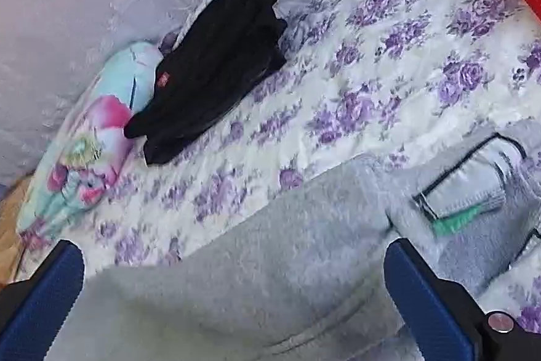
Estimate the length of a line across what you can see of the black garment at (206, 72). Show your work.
Actual size ≈ 25.9 cm
Opposite edges: (144, 135), (272, 7)
Size in pixels = sqrt((272 - 144)^2 + (135 - 7)^2) = 181 px
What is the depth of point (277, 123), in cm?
39.5
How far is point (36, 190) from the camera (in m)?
0.821
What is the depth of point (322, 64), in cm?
41.6
